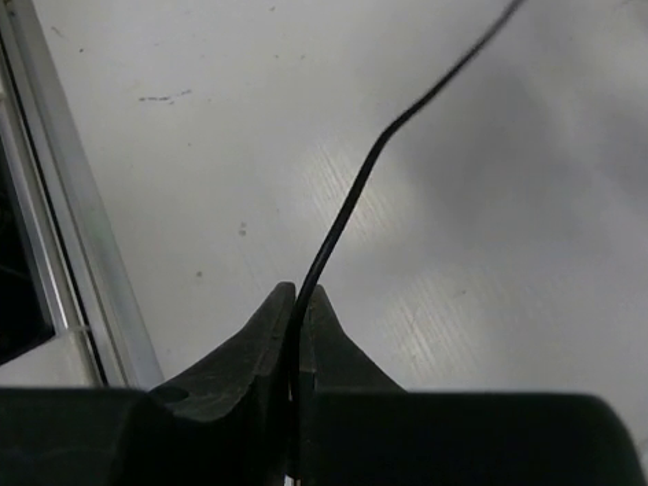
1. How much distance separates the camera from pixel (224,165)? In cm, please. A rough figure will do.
37 cm.
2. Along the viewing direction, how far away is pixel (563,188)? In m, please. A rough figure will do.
0.33 m.
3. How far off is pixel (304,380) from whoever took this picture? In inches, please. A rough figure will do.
3 in.
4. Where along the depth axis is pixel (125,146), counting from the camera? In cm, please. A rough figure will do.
38 cm.
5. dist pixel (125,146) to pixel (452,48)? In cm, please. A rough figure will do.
24 cm.
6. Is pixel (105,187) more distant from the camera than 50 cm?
No.
